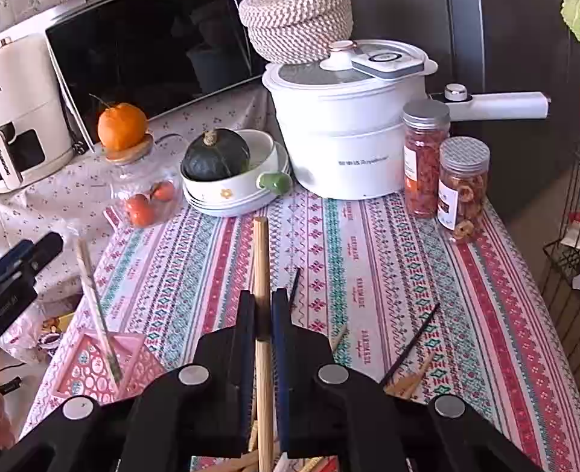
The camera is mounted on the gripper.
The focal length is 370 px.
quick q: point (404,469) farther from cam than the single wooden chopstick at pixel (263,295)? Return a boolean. False
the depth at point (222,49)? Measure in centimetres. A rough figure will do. 63 centimetres
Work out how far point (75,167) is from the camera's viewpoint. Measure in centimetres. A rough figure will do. 65 centimetres
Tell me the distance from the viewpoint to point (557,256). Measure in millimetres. 478 millimetres
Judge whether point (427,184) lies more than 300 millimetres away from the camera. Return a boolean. True
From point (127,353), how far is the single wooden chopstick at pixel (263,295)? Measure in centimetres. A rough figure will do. 23 centimetres
